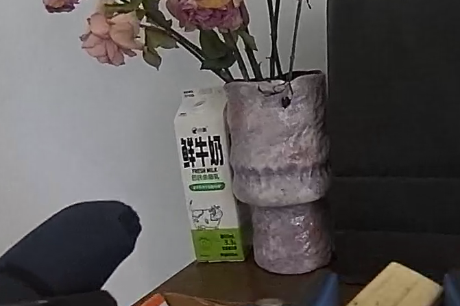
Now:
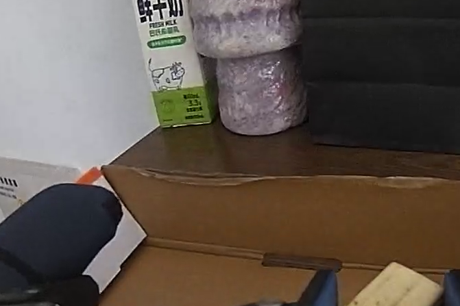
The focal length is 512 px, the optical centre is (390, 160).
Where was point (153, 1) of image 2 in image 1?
[197, 150]
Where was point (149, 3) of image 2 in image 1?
[192, 150]
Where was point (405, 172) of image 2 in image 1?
out of view
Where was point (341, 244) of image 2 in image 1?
out of view
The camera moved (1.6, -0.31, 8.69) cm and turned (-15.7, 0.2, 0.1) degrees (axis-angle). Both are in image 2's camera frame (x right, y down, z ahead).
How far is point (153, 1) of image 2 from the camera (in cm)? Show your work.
In image 1: (197, 150)
Lens distortion: too large to triangulate
Depth ≈ 52.0 cm
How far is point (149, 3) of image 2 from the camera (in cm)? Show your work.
In image 1: (192, 150)
Lens distortion: too large to triangulate
Depth ≈ 52.1 cm
